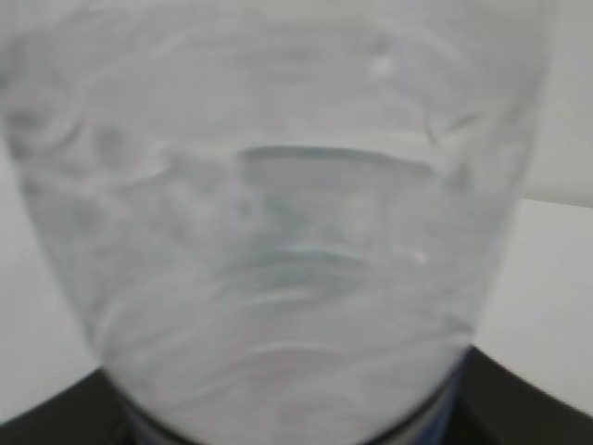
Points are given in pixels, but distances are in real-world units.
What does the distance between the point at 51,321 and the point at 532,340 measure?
11.37 inches

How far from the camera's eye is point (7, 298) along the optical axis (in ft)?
1.001

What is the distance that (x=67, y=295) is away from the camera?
306 mm

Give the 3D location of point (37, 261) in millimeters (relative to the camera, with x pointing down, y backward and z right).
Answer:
(42, -337, -192)

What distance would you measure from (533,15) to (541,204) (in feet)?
0.490

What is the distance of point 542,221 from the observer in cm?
36.0

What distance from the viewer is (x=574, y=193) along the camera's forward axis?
0.386 metres

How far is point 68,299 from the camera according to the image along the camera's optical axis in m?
0.301

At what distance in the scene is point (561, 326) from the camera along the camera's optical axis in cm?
26.9

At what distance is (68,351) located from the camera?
0.265 m

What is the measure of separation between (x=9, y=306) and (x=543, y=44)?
1.345ft

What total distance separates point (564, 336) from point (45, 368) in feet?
0.964

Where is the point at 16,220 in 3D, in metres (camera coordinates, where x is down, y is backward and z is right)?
(0.013, -0.385, -0.237)

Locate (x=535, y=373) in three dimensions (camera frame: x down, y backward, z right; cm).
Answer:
(8.9, -24.3, 12.5)

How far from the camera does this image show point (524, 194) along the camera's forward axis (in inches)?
15.68

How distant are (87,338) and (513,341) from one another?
250 mm

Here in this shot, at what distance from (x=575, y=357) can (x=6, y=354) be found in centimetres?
32.1

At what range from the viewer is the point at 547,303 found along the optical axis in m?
0.286
